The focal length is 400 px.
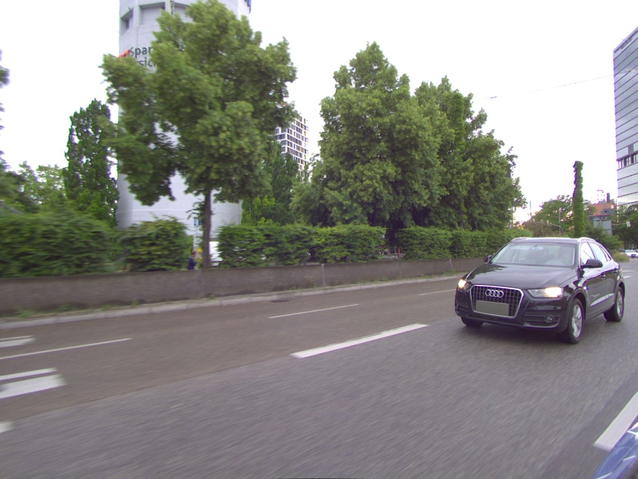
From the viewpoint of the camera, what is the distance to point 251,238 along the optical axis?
13746 millimetres

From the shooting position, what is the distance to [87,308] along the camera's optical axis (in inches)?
378

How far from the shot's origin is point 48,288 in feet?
30.9

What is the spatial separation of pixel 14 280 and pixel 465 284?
9.66m

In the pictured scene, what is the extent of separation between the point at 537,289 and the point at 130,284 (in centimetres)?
953

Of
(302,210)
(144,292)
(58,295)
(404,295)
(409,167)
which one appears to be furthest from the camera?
(302,210)

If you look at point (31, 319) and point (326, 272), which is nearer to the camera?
point (31, 319)

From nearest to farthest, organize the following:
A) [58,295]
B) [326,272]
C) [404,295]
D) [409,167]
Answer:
[58,295], [404,295], [326,272], [409,167]

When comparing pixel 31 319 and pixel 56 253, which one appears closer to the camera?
pixel 31 319

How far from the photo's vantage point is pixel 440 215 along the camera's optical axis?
2647cm

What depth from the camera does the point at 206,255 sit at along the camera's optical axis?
15.8 m

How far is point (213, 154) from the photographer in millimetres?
13183

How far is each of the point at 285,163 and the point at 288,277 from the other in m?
35.0

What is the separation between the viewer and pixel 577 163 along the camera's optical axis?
160 ft

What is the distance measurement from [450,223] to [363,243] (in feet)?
37.2

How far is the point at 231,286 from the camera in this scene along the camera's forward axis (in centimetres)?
1256

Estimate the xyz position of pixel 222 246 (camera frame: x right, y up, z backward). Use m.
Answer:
(-3.21, -0.22, -13.25)

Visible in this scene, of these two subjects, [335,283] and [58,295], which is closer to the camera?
[58,295]

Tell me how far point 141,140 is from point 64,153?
34.4 meters

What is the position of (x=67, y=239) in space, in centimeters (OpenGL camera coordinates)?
(-638, 0, -1009)

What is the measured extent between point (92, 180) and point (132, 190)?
1246 inches

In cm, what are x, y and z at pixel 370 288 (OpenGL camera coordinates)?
(198, -181, -1510)

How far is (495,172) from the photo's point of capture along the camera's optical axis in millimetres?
26970
